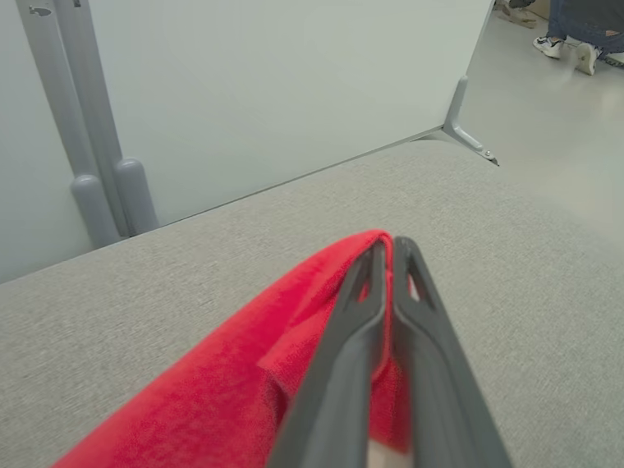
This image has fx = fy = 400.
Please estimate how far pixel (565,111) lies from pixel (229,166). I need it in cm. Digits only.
172.7

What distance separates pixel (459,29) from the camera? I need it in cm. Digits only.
99.2

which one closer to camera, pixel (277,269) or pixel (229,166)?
pixel (277,269)

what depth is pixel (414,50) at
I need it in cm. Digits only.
93.2

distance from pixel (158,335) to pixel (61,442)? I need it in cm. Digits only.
8.4

